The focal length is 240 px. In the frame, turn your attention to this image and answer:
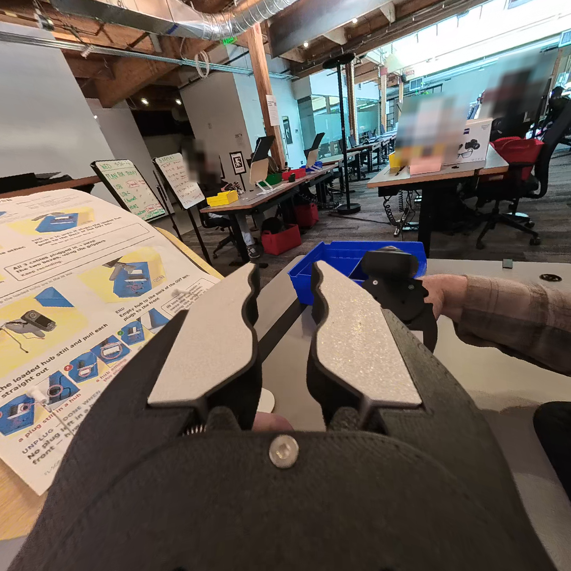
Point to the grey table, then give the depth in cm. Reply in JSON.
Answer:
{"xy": [481, 383], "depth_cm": 37.5}

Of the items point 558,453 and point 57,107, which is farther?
point 57,107

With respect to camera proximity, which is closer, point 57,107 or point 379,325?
point 379,325

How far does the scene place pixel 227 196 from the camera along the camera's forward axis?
2552 mm

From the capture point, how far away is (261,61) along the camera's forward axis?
3753 mm

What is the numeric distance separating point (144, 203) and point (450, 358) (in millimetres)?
1506

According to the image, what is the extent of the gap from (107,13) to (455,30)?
6.233m

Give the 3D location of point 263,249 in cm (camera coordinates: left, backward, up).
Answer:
(29.5, -327.5, 49.0)

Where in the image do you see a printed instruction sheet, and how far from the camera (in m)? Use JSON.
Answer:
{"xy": [71, 296], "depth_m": 0.292}

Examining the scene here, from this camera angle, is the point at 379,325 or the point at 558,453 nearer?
the point at 379,325

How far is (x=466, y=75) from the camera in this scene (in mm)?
4546

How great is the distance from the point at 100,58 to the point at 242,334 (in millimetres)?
7524

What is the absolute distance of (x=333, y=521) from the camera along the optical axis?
4.0 cm

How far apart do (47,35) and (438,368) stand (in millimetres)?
5424

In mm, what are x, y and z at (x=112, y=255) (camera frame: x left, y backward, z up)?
(250, -347, 44)

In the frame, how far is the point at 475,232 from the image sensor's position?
2412 mm

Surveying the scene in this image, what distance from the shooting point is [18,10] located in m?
2.503

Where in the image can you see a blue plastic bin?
(336,262)

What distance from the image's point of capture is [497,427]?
320mm

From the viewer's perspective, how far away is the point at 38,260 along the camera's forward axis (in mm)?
301
